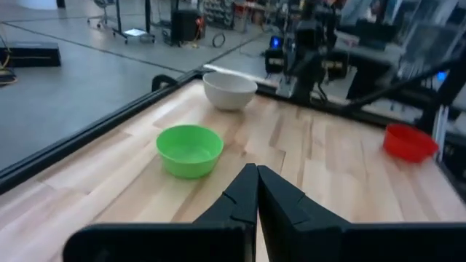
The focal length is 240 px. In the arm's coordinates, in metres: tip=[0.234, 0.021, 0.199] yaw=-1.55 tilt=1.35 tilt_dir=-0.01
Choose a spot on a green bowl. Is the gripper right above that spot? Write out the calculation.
Green bowl: at (190, 144)
Spot straight below the gripper: below the image
Gap right in the image ≈ -0.073 m
Gap up in the image ≈ 0.310 m
Image right, in the arm's axes = (cos(yaw), sin(yaw)) = (cos(-1.55), sin(-1.55)) = (0.021, -1.000)
Image up, in the arm's axes = (-sin(yaw), cos(yaw)) = (1.000, 0.021)
Move = gap right · image right + gap up · image up = -0.073 · (0.021, -1.000) + 0.310 · (1.000, 0.021) = (0.308, 0.080) m
New position = tip + move = (0.234, 0.021) + (0.308, 0.080) = (0.542, 0.101) m
Distance to move = √(0.308² + 0.080²) = 0.318 m
Lined up (within 0.02 m)? 0.318 ≥ 0.02, so no
